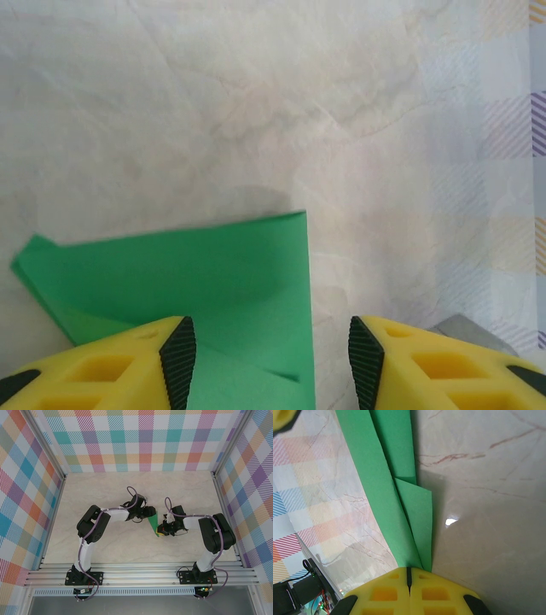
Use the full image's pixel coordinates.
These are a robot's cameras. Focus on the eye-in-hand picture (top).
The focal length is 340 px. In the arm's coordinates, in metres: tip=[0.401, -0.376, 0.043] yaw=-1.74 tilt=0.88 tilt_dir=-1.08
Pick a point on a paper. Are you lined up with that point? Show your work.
Paper: pixel (196, 277)
Spot straight below the gripper: (226, 317)
Offset right in the image ≈ -0.011 m
Offset up in the image ≈ 0.014 m
Image right, in the arm's axes = (cos(yaw), sin(yaw)) = (cos(-1.74), sin(-1.74)) = (-0.168, -0.986)
Image up, in the arm's axes = (-sin(yaw), cos(yaw)) = (0.986, -0.168)
Move = offset right · image right + offset up · image up = -0.011 · (-0.168, -0.986) + 0.014 · (0.986, -0.168) = (0.016, 0.008) m
New position = tip + move = (0.401, -0.376) + (0.016, 0.008) = (0.417, -0.368) m
Length of the move = √(0.016² + 0.008²) = 0.018 m
Lined up (within 0.02 m)? 0.018 < 0.02, so yes
